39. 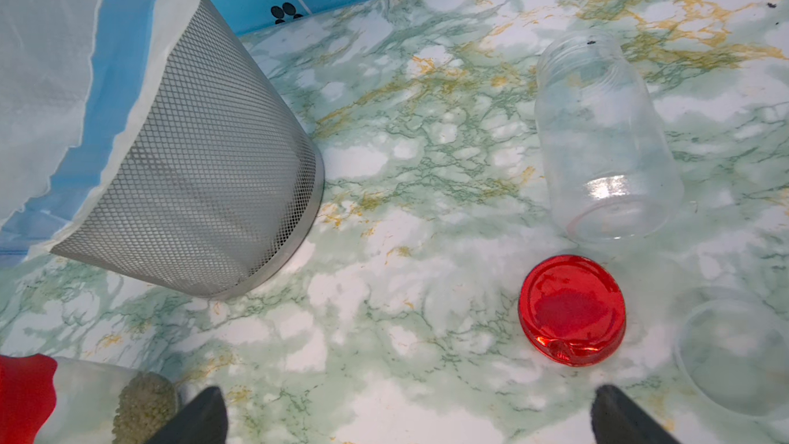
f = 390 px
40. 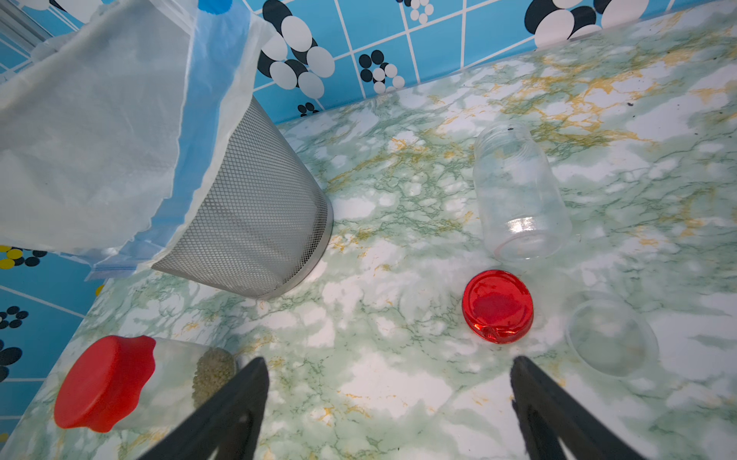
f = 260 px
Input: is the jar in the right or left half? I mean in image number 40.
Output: Left.
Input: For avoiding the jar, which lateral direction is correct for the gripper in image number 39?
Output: Right.
